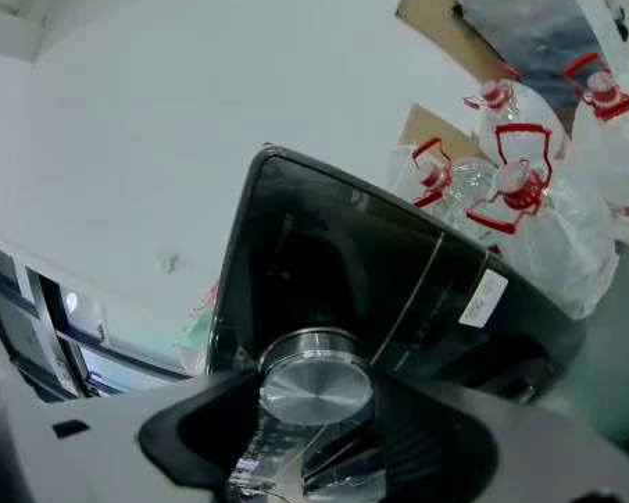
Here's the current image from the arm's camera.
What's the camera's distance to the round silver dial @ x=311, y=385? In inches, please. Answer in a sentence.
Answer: The round silver dial @ x=311, y=385 is at a depth of 3.4 in.
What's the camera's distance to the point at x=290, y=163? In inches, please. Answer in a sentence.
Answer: The point at x=290, y=163 is at a depth of 3.2 in.
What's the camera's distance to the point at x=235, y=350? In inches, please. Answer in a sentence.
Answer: The point at x=235, y=350 is at a depth of 4.0 in.
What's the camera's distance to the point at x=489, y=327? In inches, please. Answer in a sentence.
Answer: The point at x=489, y=327 is at a depth of 4.6 in.
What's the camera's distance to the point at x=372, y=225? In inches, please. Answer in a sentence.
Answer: The point at x=372, y=225 is at a depth of 3.5 in.
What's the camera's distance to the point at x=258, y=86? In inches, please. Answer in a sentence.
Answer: The point at x=258, y=86 is at a depth of 25.6 in.
